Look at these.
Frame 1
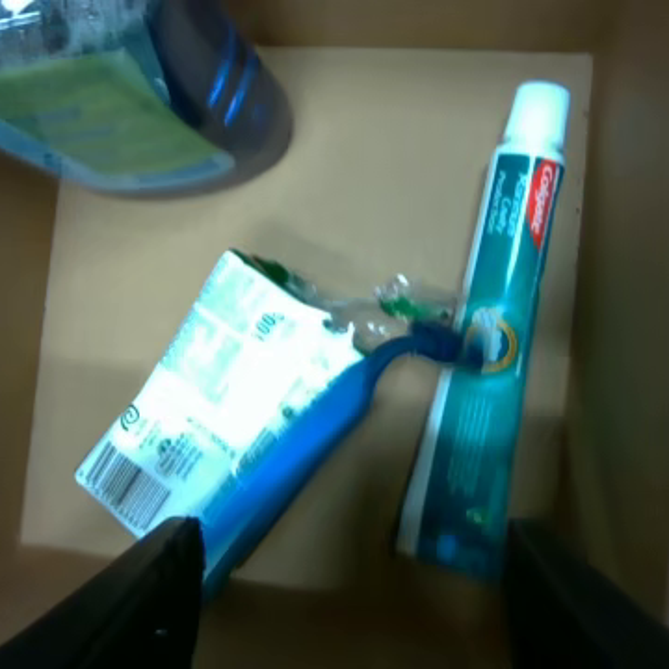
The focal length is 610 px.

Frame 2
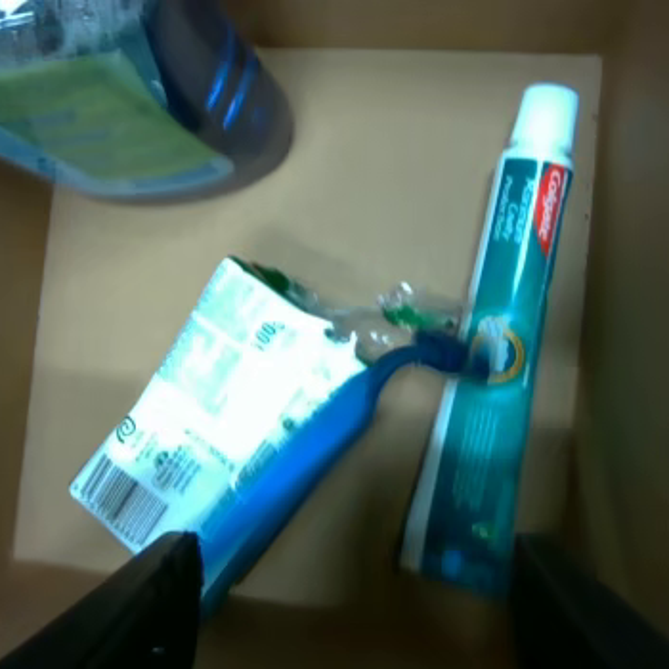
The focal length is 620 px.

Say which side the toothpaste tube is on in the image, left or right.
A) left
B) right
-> B
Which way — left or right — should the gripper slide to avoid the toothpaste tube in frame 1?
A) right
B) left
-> B
